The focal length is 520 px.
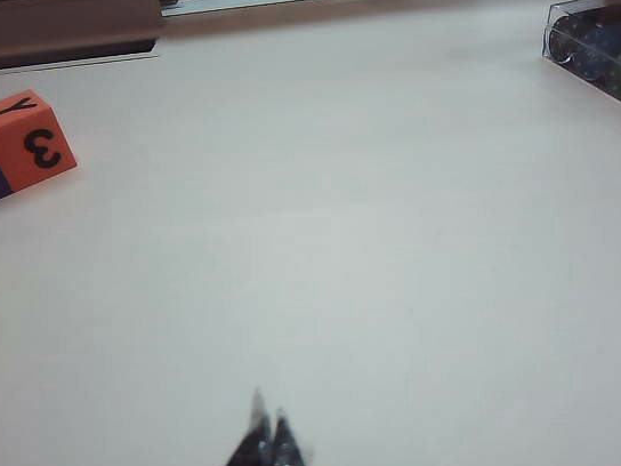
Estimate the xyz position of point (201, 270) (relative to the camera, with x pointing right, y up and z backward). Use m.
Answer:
(-0.062, -0.021, -0.299)

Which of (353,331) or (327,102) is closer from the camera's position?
(353,331)

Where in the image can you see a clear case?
(618, 57)

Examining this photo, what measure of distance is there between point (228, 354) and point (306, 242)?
0.086 m

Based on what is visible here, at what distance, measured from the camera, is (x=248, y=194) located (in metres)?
0.353

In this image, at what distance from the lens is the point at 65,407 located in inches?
9.36

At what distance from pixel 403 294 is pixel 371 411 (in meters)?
0.069

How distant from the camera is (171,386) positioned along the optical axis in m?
0.240

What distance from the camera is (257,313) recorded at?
0.880ft

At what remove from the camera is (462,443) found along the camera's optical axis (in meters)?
0.204

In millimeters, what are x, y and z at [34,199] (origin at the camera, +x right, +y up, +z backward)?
(-199, 24, -380)

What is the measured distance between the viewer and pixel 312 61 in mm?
528

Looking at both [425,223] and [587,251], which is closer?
[587,251]

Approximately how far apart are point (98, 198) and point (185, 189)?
0.062m

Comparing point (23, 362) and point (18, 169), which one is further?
point (18, 169)

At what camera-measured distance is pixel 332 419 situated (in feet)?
0.715

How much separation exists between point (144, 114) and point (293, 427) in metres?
0.345

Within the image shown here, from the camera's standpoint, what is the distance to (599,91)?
41.0 centimetres
